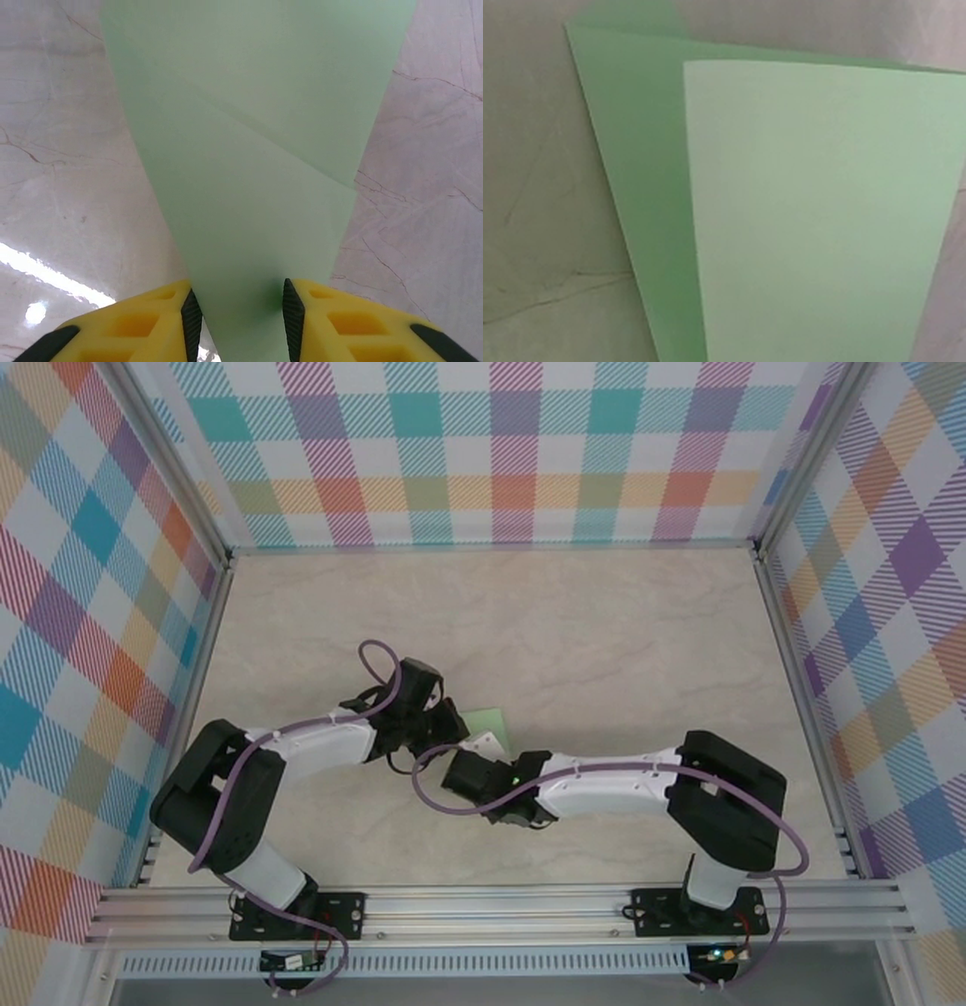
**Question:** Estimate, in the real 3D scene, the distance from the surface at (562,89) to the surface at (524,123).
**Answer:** 0.8 centimetres

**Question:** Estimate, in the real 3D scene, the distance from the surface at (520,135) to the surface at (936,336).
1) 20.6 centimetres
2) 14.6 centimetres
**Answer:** 2

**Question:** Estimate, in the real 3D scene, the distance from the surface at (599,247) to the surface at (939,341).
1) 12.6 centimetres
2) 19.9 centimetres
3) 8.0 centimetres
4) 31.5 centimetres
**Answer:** 1

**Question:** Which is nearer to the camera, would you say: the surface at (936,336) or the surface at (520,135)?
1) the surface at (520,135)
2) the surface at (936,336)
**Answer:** 1

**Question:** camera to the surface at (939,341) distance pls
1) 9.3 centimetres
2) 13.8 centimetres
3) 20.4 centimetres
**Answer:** 3

